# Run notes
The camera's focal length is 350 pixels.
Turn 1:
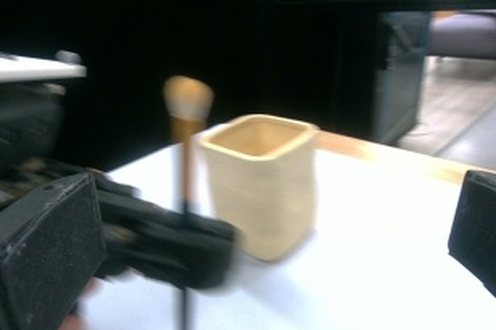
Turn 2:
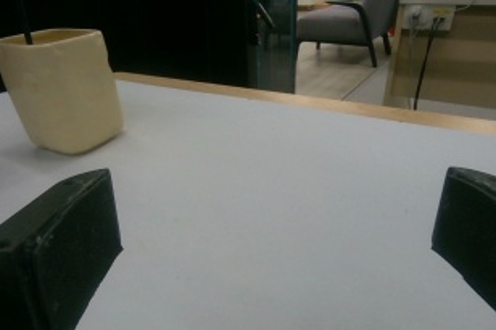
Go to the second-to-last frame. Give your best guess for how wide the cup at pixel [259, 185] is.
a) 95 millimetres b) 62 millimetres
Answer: a
